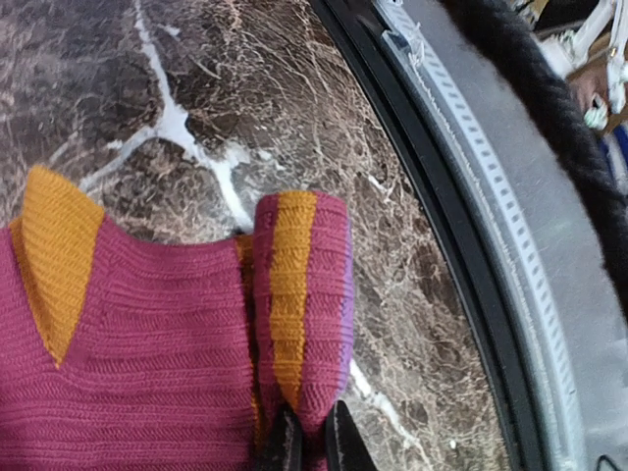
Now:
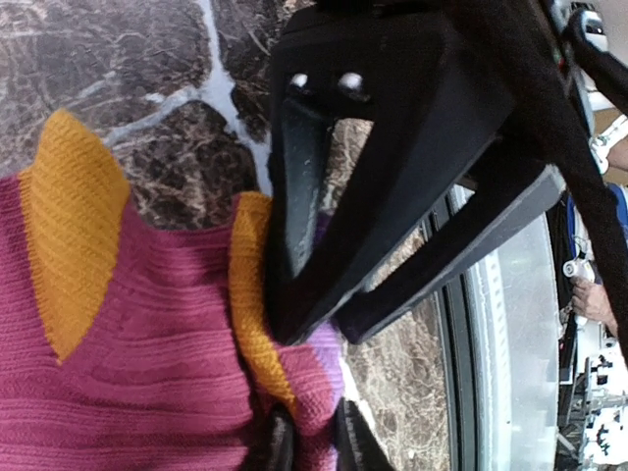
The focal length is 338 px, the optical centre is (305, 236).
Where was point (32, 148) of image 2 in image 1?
[19, 209]
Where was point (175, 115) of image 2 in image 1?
[135, 155]
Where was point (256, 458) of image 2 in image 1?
on the gripper
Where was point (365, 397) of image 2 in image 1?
[381, 390]
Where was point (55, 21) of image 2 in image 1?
[22, 103]
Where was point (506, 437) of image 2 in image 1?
[573, 408]
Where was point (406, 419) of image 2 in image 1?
[439, 407]
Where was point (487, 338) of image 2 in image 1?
[526, 307]
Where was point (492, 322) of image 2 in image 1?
[529, 289]
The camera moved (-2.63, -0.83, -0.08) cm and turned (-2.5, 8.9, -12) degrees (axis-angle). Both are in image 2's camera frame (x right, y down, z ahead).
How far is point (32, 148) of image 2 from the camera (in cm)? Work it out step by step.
Same point in image 1: (19, 209)
Lens distortion: too large to triangulate
Depth by eye ≈ 6.3 cm
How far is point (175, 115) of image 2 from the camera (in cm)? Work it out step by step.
Same point in image 1: (135, 155)
Lens distortion: too large to triangulate
Depth by eye ≈ 9.3 cm
